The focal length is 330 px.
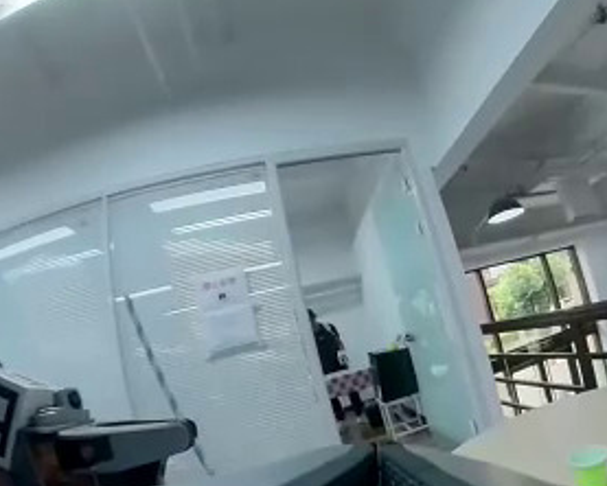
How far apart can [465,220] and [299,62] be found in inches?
139.51

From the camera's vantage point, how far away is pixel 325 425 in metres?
1.721

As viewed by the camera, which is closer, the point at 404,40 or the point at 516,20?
the point at 516,20

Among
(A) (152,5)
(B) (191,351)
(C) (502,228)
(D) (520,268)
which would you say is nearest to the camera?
(B) (191,351)

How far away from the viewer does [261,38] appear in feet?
8.148

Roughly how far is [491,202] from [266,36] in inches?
160.40

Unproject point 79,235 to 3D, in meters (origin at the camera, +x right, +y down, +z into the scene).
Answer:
(-1.459, -0.070, 2.063)

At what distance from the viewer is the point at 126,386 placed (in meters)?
1.789

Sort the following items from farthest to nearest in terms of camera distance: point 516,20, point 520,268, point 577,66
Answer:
point 520,268, point 577,66, point 516,20

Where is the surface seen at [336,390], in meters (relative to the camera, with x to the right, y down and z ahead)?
(0.305, 1.561, 3.293)

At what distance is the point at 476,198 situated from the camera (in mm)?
4707

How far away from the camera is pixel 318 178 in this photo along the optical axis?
2529 millimetres

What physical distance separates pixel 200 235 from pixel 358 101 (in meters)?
1.422

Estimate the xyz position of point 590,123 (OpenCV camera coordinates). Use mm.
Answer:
(4311, -2013, 3811)

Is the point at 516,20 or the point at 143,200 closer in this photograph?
the point at 516,20

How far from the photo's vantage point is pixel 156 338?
6.138 ft

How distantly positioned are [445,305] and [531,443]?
1381 mm

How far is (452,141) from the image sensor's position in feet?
6.248

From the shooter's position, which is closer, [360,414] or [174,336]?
[174,336]

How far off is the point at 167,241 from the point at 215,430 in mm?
1132

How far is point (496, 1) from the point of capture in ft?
4.062

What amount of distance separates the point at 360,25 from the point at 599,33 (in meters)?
2.753

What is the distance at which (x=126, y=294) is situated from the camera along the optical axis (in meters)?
1.945
